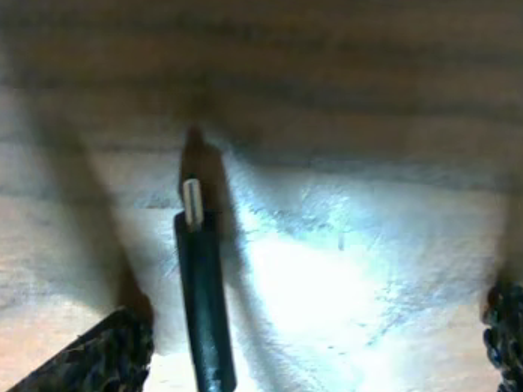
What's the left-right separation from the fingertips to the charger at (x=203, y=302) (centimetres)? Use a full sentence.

The side offset from the fingertips to the charger at (x=203, y=302) works out to 1.4 cm left.

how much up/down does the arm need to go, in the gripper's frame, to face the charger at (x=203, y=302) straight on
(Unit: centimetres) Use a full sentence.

In the end effector frame, the vertical misalignment between the approach axis and the charger at (x=203, y=302) is 2.0 cm up.

